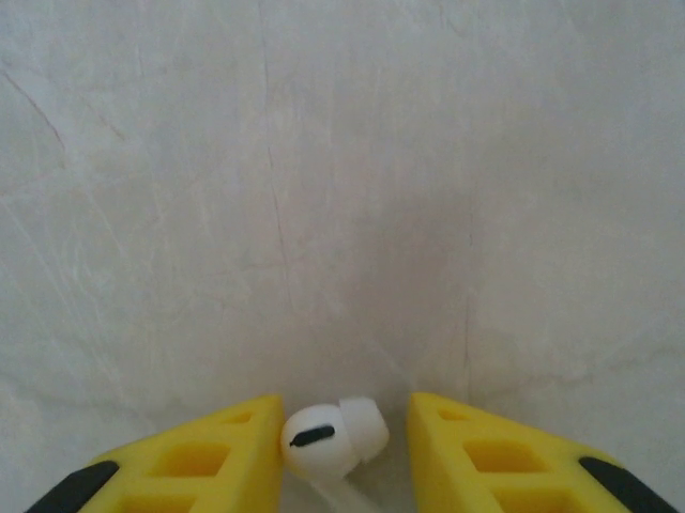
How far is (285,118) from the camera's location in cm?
9.6

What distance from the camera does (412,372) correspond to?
0.09m

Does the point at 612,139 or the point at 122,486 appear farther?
the point at 612,139

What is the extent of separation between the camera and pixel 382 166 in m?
0.09

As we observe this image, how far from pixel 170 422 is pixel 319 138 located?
0.08m

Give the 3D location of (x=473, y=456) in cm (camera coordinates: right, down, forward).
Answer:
(2.3, 3.4, 7.1)

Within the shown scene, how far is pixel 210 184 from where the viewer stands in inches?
3.92

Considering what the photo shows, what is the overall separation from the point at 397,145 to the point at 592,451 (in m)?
0.07

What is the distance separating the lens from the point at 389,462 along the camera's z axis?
95mm

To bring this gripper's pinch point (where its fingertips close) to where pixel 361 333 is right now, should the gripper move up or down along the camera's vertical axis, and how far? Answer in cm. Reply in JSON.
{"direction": "up", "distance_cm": 1.8}

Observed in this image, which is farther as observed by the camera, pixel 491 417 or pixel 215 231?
pixel 215 231

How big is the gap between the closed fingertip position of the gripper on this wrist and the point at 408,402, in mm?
15

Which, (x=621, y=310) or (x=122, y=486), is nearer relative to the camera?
(x=122, y=486)

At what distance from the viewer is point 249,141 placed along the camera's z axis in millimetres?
97

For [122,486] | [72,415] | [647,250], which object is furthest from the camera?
[72,415]

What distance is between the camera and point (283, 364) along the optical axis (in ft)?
0.32

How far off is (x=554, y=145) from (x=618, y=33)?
2.5 centimetres

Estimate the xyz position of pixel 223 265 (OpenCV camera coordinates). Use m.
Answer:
(-0.027, 0.002, 0.100)

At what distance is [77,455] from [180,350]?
4.2 centimetres

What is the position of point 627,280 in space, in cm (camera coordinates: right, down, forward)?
(5.9, 0.5, 8.5)

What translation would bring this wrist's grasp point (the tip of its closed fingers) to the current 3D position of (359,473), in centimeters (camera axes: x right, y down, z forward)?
(0.3, 1.5, 0.4)

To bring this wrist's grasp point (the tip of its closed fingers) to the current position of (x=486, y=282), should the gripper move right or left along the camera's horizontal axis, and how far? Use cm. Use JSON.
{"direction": "right", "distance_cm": 3.0}

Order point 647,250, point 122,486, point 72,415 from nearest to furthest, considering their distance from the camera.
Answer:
point 122,486 → point 647,250 → point 72,415

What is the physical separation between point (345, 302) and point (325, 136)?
1.49 inches

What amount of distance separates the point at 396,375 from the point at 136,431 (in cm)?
6.7

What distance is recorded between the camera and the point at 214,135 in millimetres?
99

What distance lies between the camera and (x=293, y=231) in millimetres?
97
